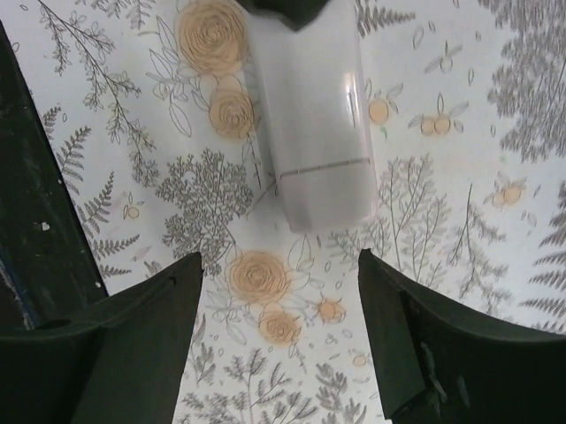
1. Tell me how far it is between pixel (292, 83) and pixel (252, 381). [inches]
Roughly 8.4in.
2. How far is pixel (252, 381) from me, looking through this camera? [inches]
Roughly 10.4in.
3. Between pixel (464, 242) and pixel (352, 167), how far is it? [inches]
Roughly 3.6in.
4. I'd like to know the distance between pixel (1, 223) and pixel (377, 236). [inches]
Roughly 9.9in.
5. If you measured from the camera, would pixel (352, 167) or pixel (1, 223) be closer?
Pixel (352, 167).
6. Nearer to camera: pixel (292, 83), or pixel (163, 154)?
Pixel (292, 83).
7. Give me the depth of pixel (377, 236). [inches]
Roughly 8.6in.
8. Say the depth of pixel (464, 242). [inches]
Roughly 8.5in.
